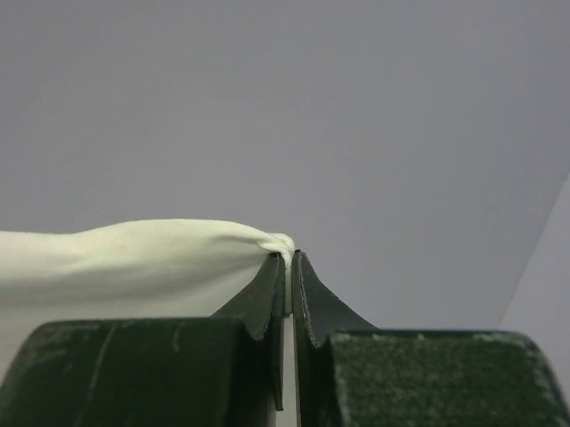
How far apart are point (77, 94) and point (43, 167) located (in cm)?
8.8

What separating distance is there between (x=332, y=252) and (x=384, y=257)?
63mm

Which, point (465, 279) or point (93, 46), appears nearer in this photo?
point (93, 46)

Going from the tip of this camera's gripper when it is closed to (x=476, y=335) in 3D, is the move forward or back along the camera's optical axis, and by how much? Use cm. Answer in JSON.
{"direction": "back", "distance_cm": 11.6}

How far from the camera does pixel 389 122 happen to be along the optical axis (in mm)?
321

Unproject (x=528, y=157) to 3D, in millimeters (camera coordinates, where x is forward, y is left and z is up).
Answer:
(343, -234, 61)

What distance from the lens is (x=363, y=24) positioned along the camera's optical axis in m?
0.267

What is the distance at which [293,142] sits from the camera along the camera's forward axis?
0.326m

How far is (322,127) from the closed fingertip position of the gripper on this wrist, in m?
0.200

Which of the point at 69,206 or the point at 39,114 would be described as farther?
the point at 69,206

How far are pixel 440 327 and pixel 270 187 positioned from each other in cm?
32.5

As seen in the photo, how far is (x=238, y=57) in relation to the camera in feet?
0.904

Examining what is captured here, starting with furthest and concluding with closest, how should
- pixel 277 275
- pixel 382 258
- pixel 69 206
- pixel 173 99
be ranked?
pixel 382 258, pixel 69 206, pixel 173 99, pixel 277 275

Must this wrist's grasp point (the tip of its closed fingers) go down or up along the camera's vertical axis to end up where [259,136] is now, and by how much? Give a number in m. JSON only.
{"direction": "up", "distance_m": 0.093}

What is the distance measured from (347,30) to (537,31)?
153 mm

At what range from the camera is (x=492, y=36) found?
27.7 cm

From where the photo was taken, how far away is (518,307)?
42.0 cm

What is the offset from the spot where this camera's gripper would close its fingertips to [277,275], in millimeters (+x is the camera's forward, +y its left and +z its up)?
(-35, 3, 0)

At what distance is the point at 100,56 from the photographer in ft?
0.888

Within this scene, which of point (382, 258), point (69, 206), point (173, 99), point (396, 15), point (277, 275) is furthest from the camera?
point (382, 258)

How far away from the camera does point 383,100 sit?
0.307 m

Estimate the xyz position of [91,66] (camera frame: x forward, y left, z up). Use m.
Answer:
(0.275, 0.160, 0.122)

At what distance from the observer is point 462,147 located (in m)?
0.340

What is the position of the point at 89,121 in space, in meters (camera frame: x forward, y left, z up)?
(0.303, 0.177, 0.085)

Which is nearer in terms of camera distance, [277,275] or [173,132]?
[277,275]

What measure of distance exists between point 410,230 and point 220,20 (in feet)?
0.936

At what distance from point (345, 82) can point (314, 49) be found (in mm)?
37
